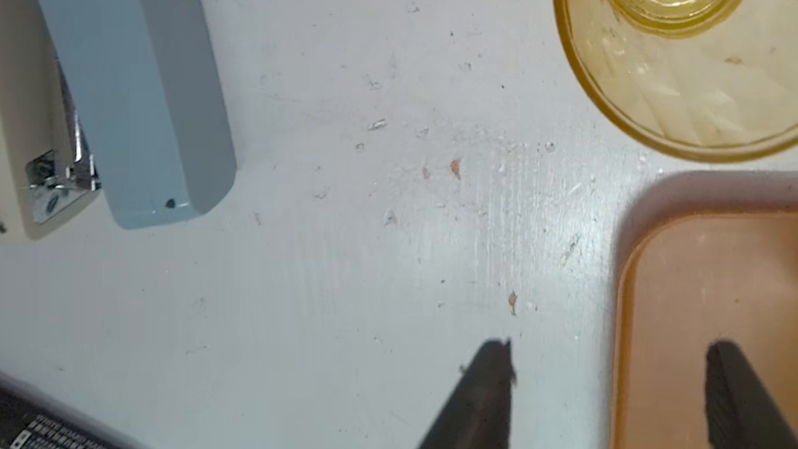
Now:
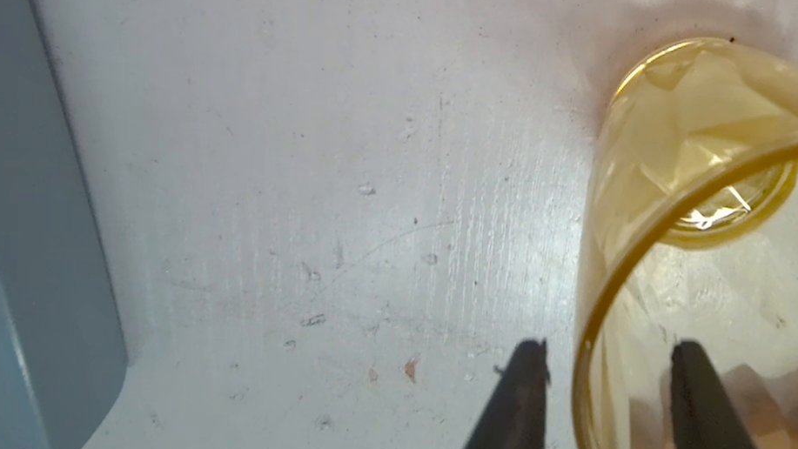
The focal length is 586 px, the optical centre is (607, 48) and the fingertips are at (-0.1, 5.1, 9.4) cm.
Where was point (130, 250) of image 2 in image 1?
[236, 69]
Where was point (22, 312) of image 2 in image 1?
[169, 91]
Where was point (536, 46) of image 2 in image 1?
out of view
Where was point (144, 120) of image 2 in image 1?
out of view
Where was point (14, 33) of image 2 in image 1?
out of view
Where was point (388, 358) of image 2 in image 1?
[437, 158]
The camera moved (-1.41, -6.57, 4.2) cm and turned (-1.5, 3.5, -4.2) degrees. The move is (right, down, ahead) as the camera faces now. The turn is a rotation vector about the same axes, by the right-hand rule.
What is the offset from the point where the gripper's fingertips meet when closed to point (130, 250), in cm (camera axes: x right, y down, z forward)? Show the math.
Same point in image 1: (236, 69)
Lens distortion: small
Without the rotation = (236, 69) rotated by (1.5, -3.5, 4.2) degrees = (184, 25)
Shift in y = 25 − 250 = -225 px
Pixels from centre = 25 − 48 = -23 px
Depth = (focal length × move down − pixels from centre × move ahead) ÷ shift = (586 × (-6.57) − (-23) × 4.2) ÷ (-225) = (-3850.02 − (-96.6)) ÷ (-225) = -3753.42 ÷ (-225) = 16.7 cm
Right of the camera ≈ -13.7 cm
Down from the camera ≈ 5.4 cm
From the fingertips = (right, down, depth) − fingertips = (-13.7, 5.4, 16.7) − (-0.1, 5.1, 9.4) = (-13.6, 0.3, 7.3) cm
Between the fingers? no
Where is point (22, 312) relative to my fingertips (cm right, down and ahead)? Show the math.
Same point in image 1: (169, 91)
Lens distortion: small
Without the rotation = (169, 91) rotated by (1.5, -3.5, 4.2) degrees = (109, 42)
Shift in y = 42 − 312 = -270 px
Pixels from centre = 42 − 48 = -6 px
Depth = (focal length × move down − pixels from centre × move ahead) ÷ shift = (586 × (-6.57) − (-6) × 4.2) ÷ (-270) = (-3850.02 − (-25.2)) ÷ (-270) = -3824.82 ÷ (-270) = 14.2 cm
Right of the camera ≈ -14.3 cm
Down from the camera ≈ 6.0 cm
From the fingertips = (right, down, depth) − fingertips = (-14.3, 6.0, 14.2) − (-0.1, 5.1, 9.4) = (-14.2, 0.9, 4.8) cm
Between the fingers? no
